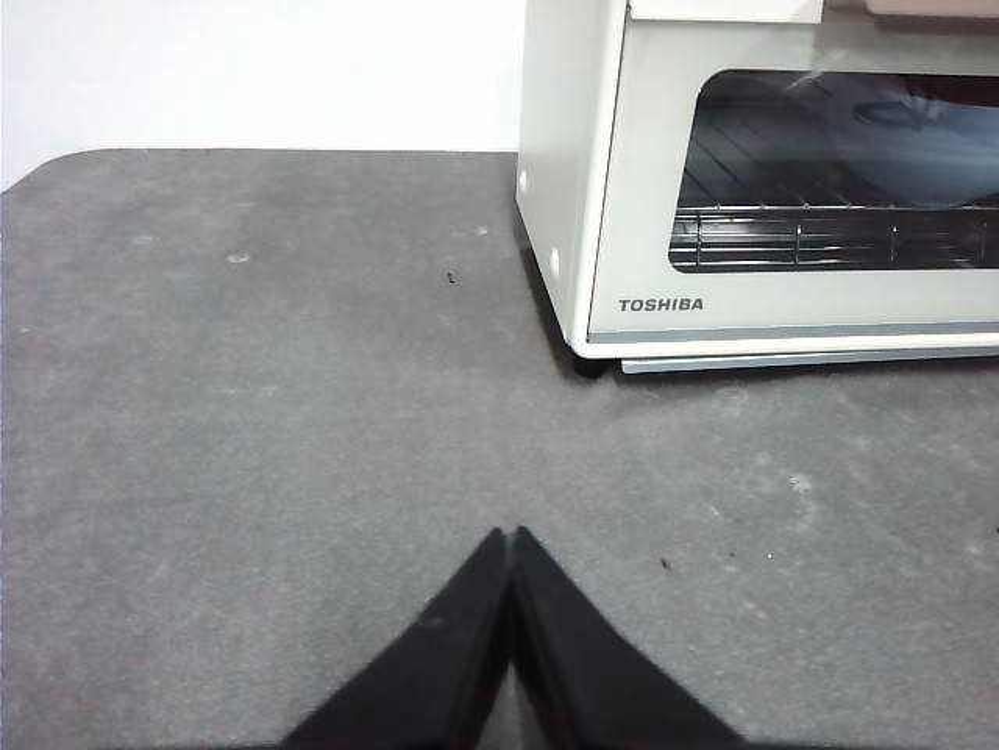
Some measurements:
**Question:** how far is the cream-white oven in front of gripper along the direction its pointing
Measure in meters.
**Answer:** About 0.222 meters.

**Question:** what sideways move puts the gripper in line with the cream-white oven? Measure in meters.
**Answer:** Right 0.123 meters.

